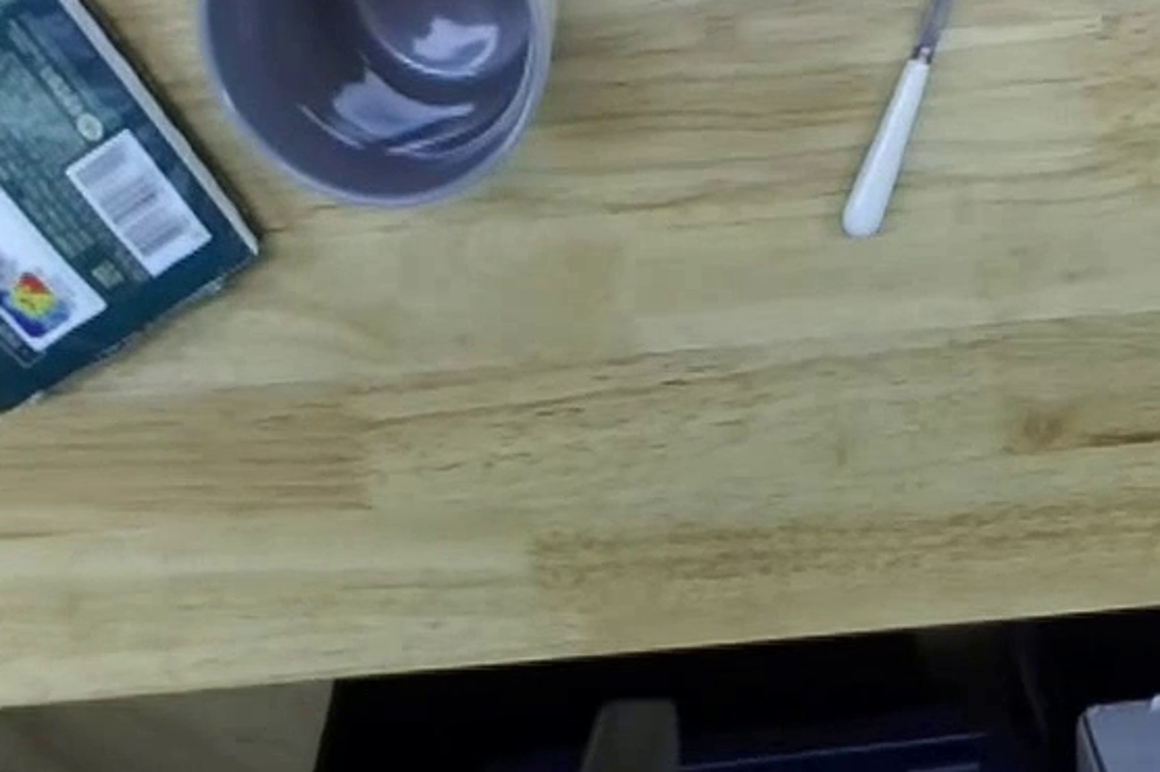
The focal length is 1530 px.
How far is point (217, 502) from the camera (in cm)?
56.3
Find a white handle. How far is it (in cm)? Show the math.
Pixel: (871, 190)
Opposite edges: (856, 235), (916, 56)
Span in pixels = √((916 − 856)² + (235 − 56)²) = 189 px
True span ≈ 6.1 cm
Distance from the camera = focal length × true span ÷ span in pixels = 1530 × 6.1 ÷ 189 = 49.4 cm
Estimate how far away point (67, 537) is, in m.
0.567
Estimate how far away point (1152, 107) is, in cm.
51.4
